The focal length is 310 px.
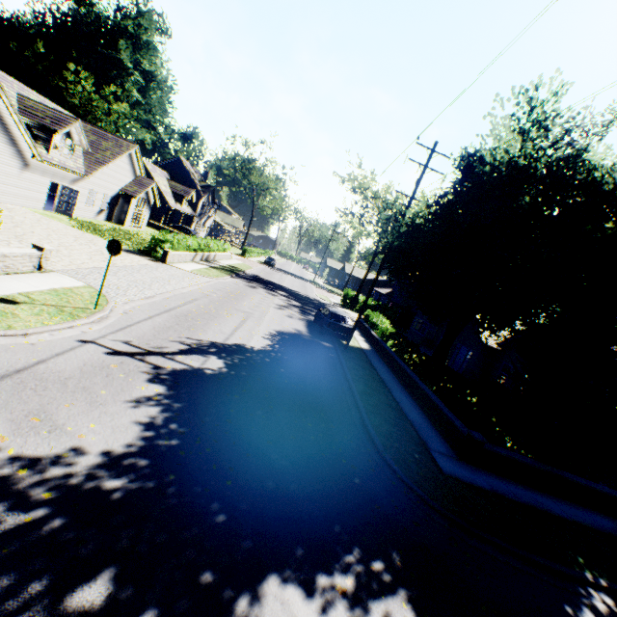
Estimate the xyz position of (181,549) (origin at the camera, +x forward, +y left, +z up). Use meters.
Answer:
(4.04, 1.66, -3.15)

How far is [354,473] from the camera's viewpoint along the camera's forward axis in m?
7.05

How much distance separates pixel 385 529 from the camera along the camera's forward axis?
19.0 ft

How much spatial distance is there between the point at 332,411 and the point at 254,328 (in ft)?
21.9

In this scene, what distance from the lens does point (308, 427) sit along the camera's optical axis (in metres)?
8.22

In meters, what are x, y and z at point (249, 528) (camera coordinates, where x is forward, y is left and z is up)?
(4.70, 0.90, -3.35)

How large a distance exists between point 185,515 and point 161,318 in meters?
8.27

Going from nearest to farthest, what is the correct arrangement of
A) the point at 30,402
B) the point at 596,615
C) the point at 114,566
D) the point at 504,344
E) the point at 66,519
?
the point at 114,566 → the point at 66,519 → the point at 30,402 → the point at 596,615 → the point at 504,344

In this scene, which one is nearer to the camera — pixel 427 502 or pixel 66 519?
pixel 66 519

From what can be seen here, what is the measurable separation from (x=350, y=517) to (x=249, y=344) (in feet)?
25.8

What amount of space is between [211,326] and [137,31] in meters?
70.3

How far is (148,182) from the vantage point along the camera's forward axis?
3183 centimetres

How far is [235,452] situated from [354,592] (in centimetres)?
299

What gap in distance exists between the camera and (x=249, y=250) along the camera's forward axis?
174ft

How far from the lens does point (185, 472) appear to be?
523 cm

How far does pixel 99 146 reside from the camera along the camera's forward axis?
89.9ft

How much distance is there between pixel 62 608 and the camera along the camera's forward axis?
3072 millimetres

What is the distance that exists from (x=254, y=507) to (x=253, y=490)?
0.36m

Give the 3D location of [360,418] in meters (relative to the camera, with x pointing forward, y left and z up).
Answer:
(10.04, -1.68, -3.59)

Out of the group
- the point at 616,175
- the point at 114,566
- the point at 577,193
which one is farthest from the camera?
the point at 577,193

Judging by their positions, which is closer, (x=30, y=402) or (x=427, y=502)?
(x=30, y=402)

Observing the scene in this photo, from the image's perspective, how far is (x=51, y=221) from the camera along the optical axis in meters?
20.1

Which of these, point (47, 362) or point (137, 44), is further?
point (137, 44)
